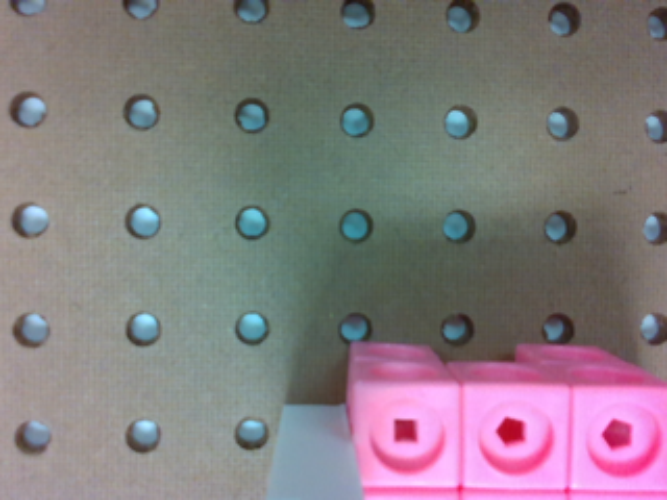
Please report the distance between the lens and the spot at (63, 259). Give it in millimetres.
It's roughly 141 millimetres from the lens.
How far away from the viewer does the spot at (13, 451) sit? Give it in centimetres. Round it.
It's roughly 14 centimetres from the lens.
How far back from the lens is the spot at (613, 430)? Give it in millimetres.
About 119 millimetres from the camera.
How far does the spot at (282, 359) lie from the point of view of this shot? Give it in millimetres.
146 millimetres, roughly.
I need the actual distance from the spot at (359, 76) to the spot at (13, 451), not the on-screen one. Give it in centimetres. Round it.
I get 11 centimetres.
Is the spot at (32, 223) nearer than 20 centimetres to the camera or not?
yes
